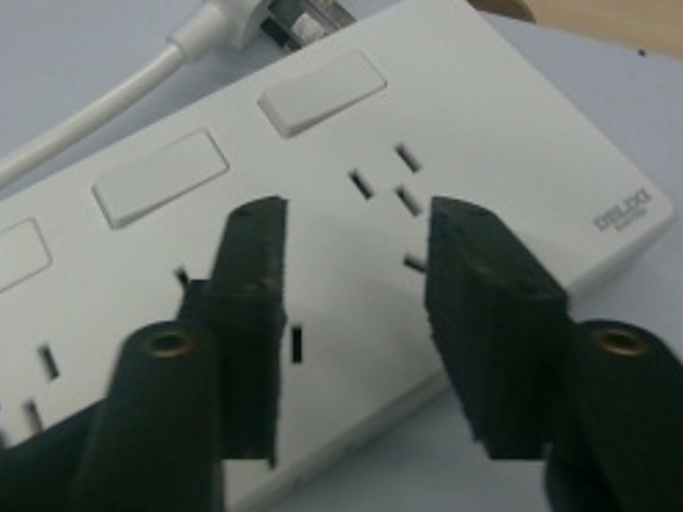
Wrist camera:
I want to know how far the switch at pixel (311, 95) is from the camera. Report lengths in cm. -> Roughly 14.5 cm from the viewpoint.
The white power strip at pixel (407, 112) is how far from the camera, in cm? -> The camera is 14.2 cm from the white power strip at pixel (407, 112).
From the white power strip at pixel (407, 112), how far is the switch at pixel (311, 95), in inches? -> Close to 0.9 in.
